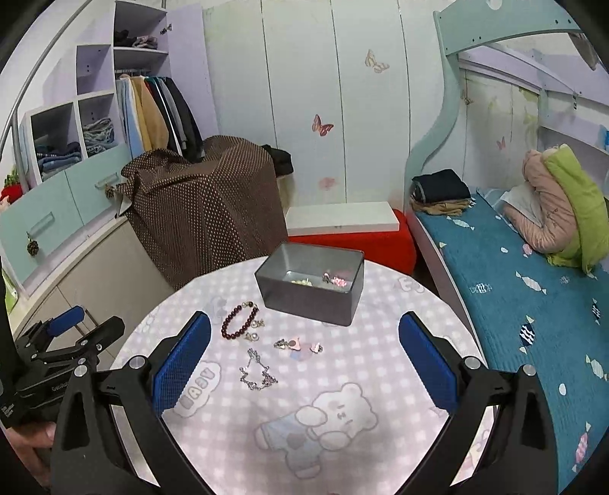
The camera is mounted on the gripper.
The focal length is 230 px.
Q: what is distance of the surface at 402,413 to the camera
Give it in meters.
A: Around 0.19 m.
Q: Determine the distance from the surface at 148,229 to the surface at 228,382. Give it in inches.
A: Around 32 in.
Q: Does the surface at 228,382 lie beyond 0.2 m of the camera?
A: Yes.
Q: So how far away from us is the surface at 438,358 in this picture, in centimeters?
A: Around 7 cm.
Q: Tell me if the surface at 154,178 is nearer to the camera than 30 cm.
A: No.
